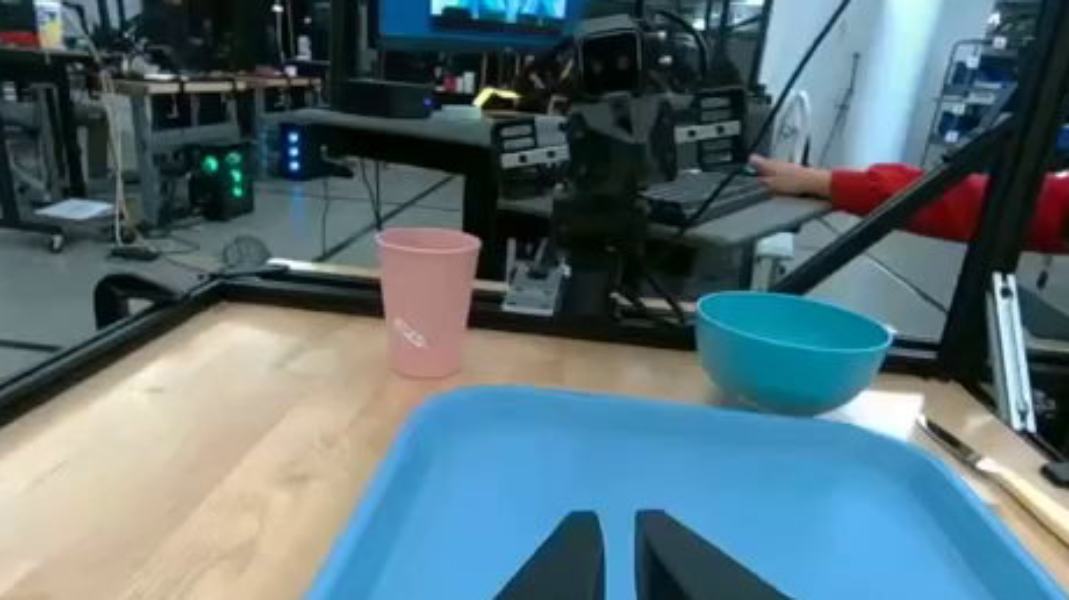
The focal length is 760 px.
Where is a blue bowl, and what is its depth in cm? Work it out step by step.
Location: (791, 347)
Edge pixels: (697, 336), (877, 372)
Size in the image = sqrt((877 - 697)^2 + (372 - 336)^2) = 184 px
True size: about 13.3 cm
Distance = focal length * true size / size in the image = 760 * 13.3 / 184 = 54.9 cm
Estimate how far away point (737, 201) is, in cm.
117.2
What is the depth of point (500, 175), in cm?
55.7
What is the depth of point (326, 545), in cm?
39.4
